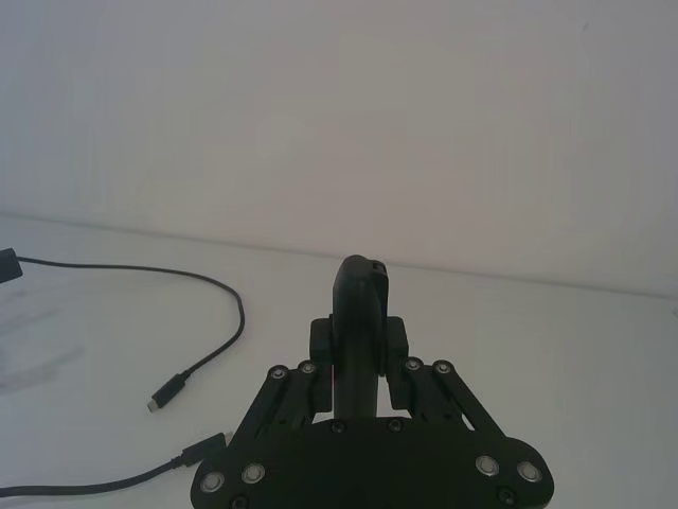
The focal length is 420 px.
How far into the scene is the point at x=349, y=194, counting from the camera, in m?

0.573 meters

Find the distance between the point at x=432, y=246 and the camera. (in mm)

572 millimeters

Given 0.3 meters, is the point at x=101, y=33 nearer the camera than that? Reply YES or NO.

NO

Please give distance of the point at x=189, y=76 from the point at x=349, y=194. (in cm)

26.5 centimeters

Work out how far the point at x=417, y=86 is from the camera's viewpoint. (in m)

0.487 meters

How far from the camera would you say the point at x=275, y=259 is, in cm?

55.3 centimeters

